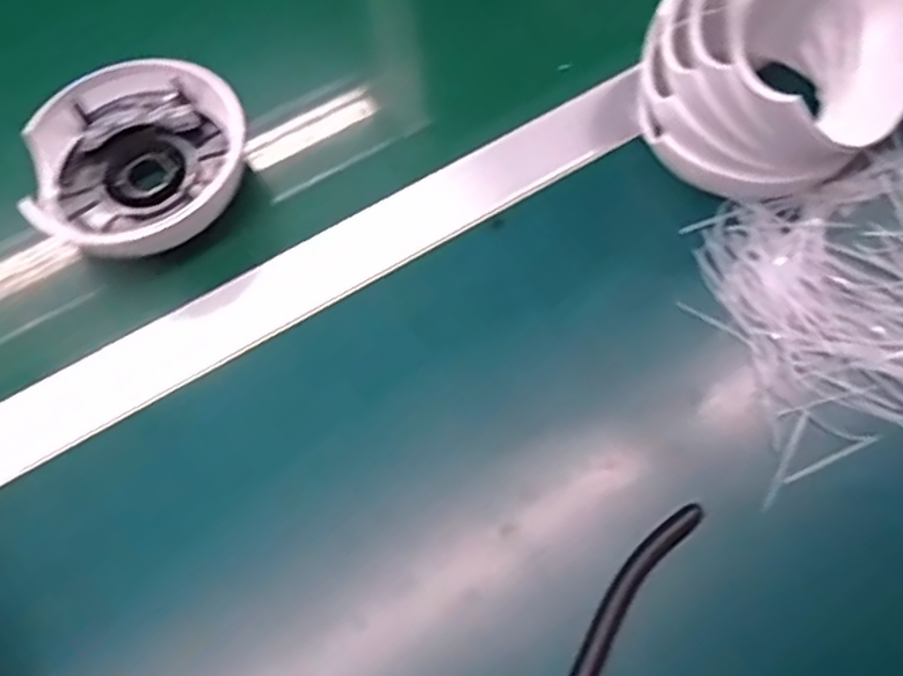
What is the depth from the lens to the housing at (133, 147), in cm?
42.6
